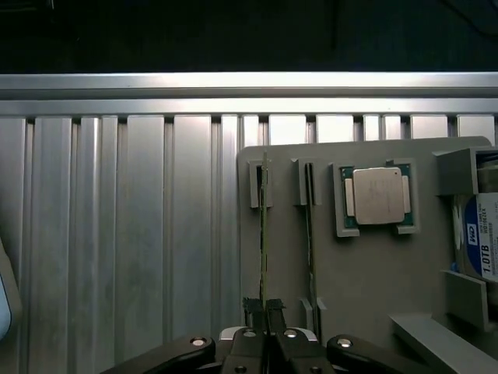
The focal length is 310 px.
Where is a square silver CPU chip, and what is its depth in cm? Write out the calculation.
Location: (377, 186)
Edges: (376, 167), (380, 223)
Size in the image = sqrt((380 - 376)**2 + (223 - 167)**2) = 56 px
Physical size ~ 4.3 cm
Depth = focal length * physical size / size in the image = 310 * 4.3 / 56 = 23.8 cm
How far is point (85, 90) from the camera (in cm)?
26.0
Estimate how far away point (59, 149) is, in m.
0.257
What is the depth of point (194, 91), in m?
0.260
